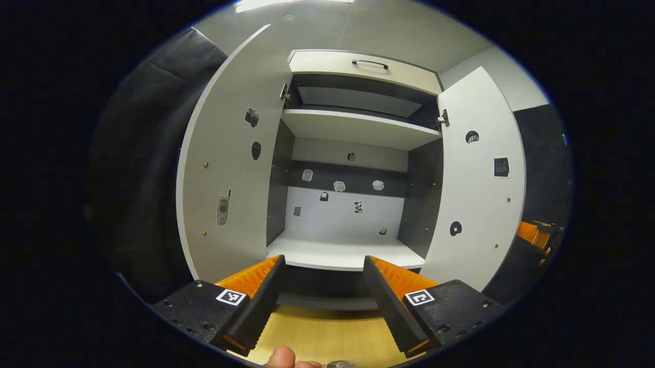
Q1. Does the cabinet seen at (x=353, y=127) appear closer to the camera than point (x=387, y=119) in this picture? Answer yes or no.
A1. No

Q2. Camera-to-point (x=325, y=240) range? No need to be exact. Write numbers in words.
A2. Five hundred sixty-three millimetres

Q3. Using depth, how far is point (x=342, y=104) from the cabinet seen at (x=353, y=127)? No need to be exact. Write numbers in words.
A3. Two hundred twenty-nine millimetres

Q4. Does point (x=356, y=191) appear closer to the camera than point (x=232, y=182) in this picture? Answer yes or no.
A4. No

